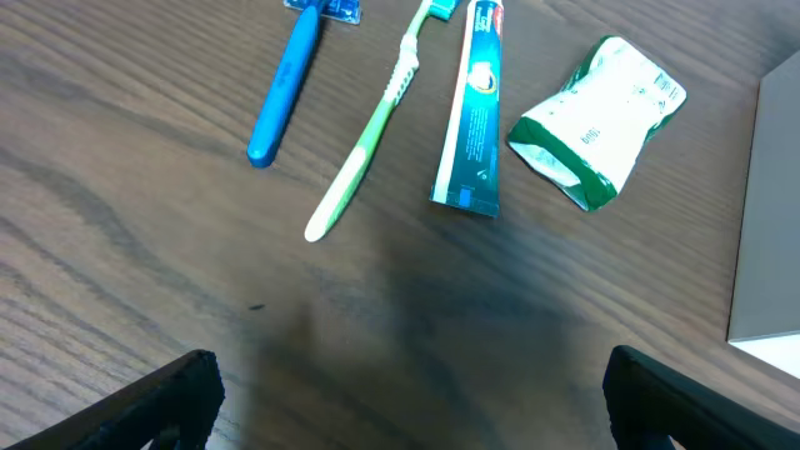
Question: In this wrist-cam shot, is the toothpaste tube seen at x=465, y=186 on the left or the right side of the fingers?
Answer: right

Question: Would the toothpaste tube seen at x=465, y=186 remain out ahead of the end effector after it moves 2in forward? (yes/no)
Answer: yes

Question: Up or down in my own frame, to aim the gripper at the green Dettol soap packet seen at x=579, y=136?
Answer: up

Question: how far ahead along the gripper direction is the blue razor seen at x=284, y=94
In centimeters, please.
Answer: 13.1cm

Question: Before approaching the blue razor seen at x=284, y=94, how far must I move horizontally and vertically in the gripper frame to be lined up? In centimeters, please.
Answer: 5.6cm left and 4.3cm up

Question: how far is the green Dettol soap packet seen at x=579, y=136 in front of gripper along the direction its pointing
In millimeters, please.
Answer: 112mm

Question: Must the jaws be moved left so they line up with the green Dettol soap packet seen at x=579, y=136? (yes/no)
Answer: no

